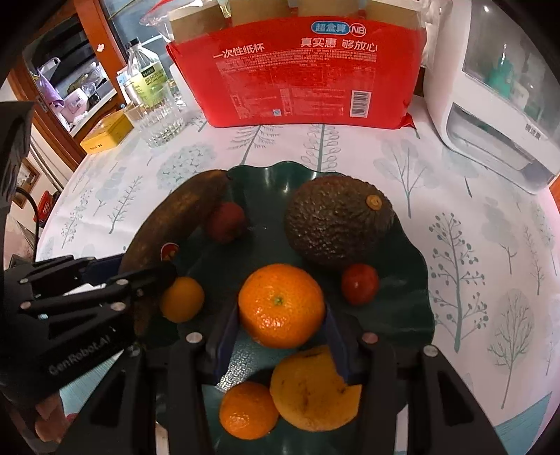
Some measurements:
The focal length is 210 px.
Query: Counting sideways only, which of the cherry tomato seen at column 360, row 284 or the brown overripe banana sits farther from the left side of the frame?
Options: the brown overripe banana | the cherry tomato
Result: the cherry tomato
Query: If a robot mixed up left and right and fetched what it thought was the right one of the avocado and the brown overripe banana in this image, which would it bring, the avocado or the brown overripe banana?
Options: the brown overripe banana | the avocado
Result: the brown overripe banana
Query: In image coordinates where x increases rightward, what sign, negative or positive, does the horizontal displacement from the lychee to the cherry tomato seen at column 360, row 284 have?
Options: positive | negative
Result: positive
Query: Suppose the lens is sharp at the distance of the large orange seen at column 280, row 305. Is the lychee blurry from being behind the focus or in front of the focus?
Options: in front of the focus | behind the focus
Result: behind the focus
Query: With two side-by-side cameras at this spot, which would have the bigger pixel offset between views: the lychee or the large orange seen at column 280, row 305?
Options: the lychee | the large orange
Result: the large orange
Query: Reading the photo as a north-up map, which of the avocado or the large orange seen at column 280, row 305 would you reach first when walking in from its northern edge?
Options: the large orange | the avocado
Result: the avocado
